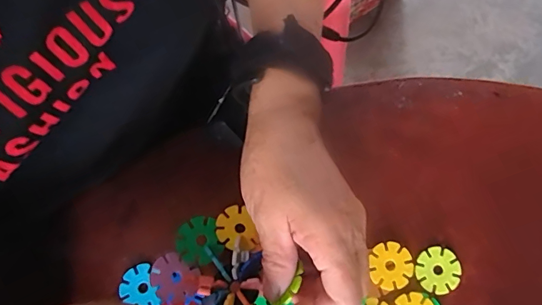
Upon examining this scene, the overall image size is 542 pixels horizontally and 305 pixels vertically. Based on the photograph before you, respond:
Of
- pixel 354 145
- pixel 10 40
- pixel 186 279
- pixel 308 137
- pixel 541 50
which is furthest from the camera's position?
pixel 541 50

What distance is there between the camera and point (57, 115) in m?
0.220

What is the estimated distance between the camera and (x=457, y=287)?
0.930ft

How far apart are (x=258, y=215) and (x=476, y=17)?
890 millimetres

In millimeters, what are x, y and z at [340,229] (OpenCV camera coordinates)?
(37, 41, 221)

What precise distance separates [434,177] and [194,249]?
0.180 metres

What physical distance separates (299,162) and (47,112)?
4.92 inches

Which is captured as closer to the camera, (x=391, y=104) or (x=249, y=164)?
(x=249, y=164)

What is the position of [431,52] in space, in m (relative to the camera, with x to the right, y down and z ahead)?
(0.357, -0.223, 0.900)

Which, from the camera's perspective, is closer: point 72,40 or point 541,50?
point 72,40

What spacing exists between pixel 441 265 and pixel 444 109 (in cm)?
11.8

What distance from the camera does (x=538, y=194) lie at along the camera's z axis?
295 millimetres

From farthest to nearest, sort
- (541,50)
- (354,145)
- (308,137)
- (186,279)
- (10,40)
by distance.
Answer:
(541,50)
(354,145)
(186,279)
(308,137)
(10,40)

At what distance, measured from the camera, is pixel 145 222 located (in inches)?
12.57

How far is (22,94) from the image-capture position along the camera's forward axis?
195mm

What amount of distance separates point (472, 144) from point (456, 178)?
0.031 meters

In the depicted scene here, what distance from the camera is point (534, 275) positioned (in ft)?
0.917

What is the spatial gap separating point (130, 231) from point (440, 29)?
33.10 inches

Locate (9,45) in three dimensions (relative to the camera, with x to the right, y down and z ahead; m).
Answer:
(-0.106, -0.044, 0.183)

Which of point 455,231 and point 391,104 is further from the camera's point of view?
point 391,104

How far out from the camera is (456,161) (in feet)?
1.009

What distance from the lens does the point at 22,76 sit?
190 mm

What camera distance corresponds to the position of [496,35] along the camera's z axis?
2.934ft
